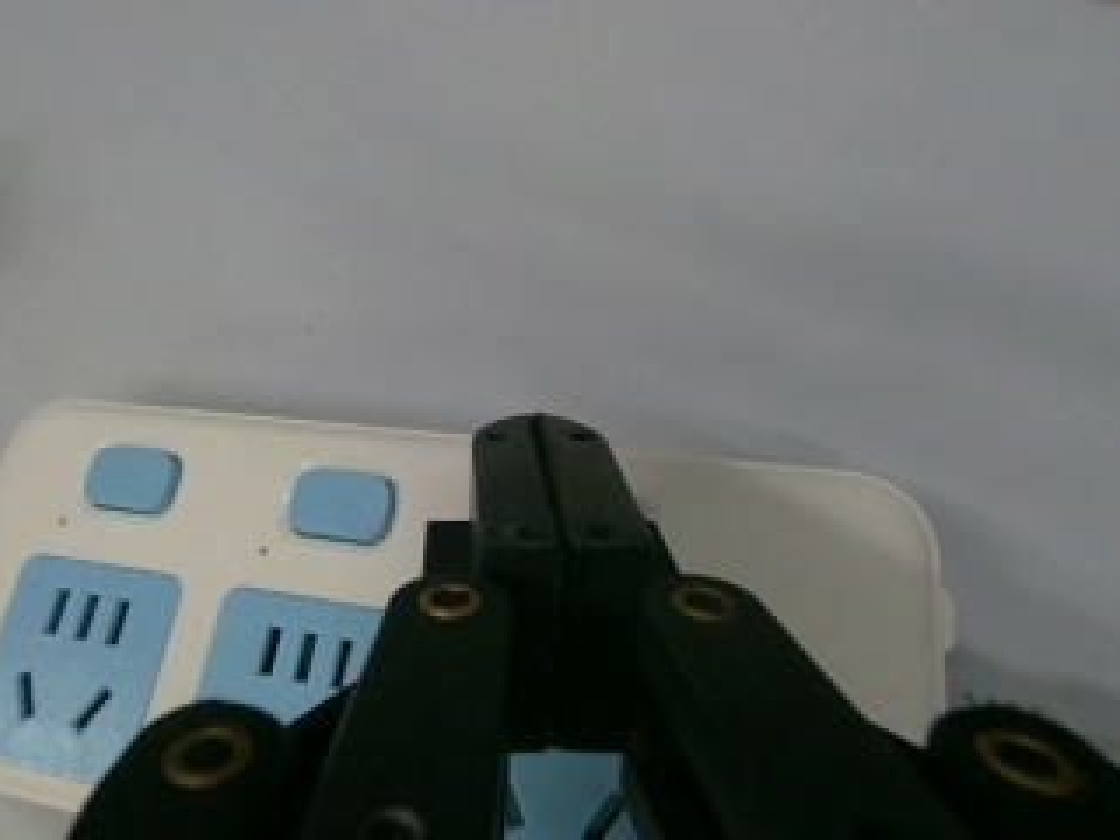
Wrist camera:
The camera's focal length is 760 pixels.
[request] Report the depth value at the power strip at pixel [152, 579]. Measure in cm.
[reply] 13.2cm
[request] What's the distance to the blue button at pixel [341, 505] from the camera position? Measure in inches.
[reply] 5.1in
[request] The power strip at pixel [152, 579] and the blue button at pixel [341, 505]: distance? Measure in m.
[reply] 0.036m
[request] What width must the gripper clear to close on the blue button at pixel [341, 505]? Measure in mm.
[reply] 12mm
